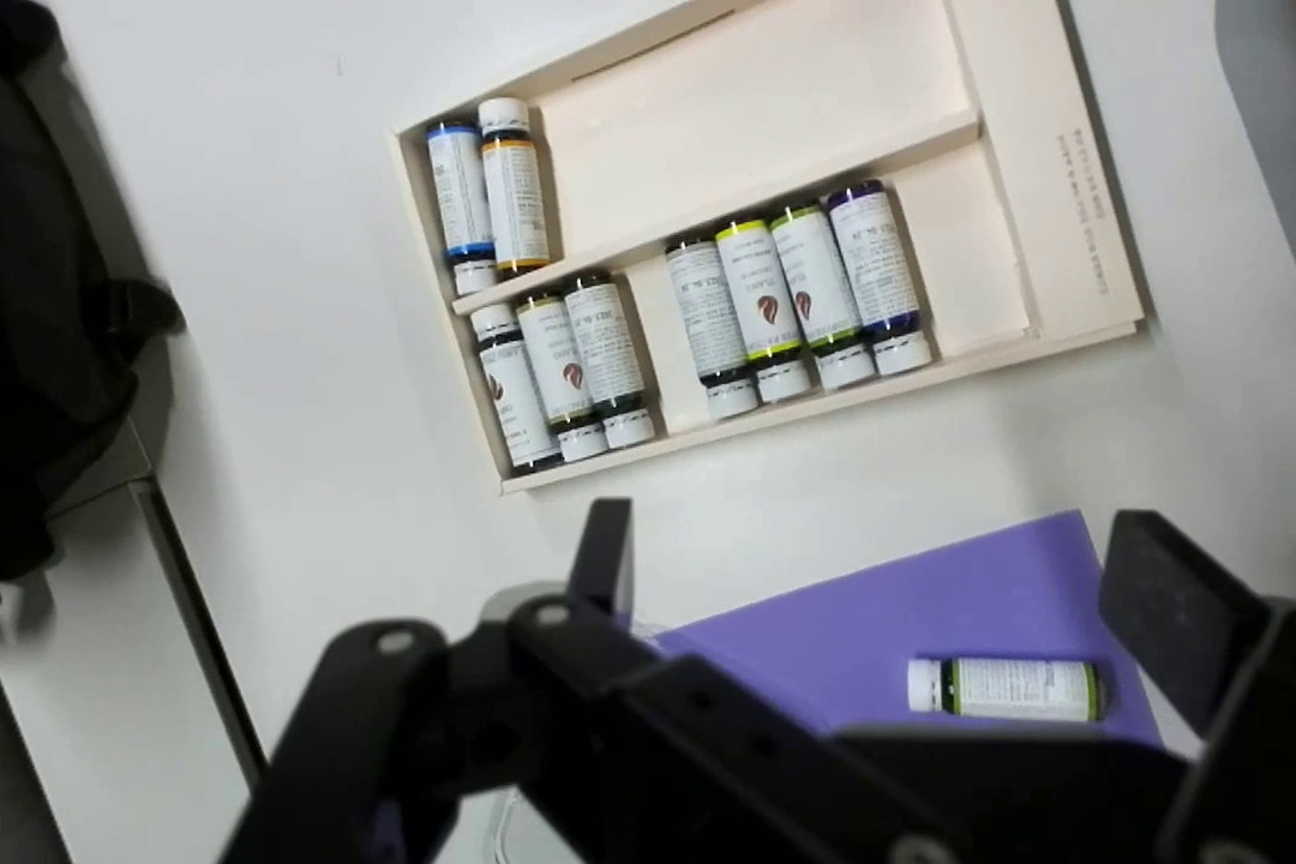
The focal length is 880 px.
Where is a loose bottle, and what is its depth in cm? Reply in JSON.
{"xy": [1024, 689], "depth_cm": 36.9}
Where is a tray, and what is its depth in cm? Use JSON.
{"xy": [763, 91], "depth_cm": 39.2}
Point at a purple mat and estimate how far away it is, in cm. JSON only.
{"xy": [970, 576], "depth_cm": 39.2}
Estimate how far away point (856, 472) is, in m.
0.401
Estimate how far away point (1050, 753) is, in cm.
9.4
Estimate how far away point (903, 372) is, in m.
0.375
